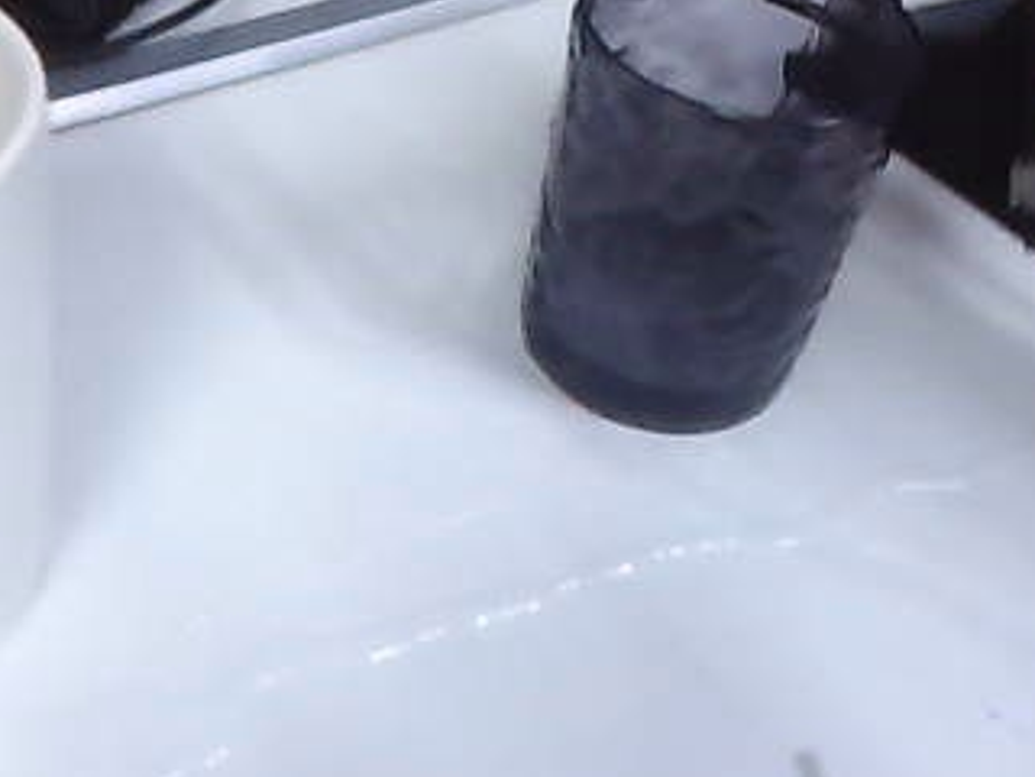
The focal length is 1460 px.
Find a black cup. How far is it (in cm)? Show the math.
Pixel: (742, 69)
Edge pixels: (555, 126), (849, 236)
Span in pixels = sqrt((849 - 555)^2 + (236 - 126)^2) = 314 px
Real span ≈ 6.9 cm
Depth = focal length * real span / span in pixels = 1460 * 6.9 / 314 = 32.1 cm
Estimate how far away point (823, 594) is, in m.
0.335
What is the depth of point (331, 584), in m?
0.323
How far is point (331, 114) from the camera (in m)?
0.448
